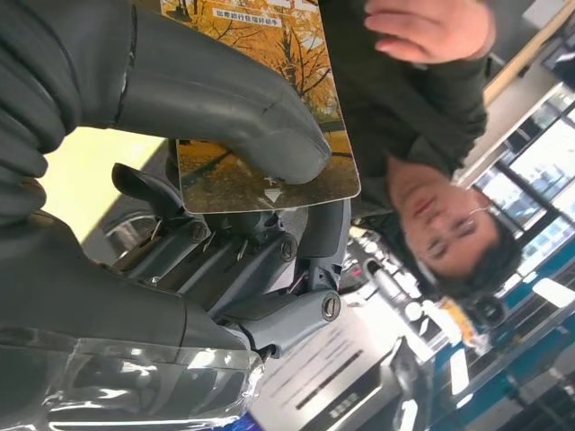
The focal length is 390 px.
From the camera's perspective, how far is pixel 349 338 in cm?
655.3

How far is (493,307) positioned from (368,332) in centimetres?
483.6

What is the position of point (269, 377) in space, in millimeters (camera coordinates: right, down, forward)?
(-303, 2885, 6856)

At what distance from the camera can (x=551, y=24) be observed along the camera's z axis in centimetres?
218.4

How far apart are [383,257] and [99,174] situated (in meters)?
1.627

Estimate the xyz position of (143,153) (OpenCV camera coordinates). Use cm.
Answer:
(-22.9, -9.8, 63.3)

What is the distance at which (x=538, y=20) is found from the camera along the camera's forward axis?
2179 mm

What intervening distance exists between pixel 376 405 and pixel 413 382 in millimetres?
1770

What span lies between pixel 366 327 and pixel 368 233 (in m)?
4.834

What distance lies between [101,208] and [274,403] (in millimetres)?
6876

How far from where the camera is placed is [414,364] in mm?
4882

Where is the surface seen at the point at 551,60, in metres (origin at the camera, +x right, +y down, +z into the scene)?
(1.756, -1.034, 2.465)

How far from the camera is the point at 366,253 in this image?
6.417ft

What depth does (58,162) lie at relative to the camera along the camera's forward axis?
529mm

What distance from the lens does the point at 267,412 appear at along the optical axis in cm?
669.0

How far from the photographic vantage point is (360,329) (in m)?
6.524

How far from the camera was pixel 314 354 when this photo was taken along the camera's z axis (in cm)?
667.9
